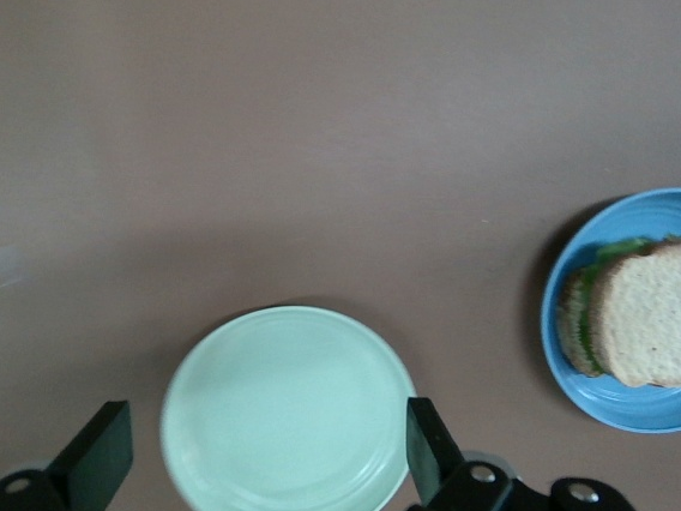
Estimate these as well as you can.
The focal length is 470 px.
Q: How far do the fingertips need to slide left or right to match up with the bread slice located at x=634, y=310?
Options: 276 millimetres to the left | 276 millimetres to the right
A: 276 millimetres to the right
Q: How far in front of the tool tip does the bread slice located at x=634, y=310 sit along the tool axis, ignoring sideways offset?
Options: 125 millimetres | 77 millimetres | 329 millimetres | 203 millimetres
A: 203 millimetres
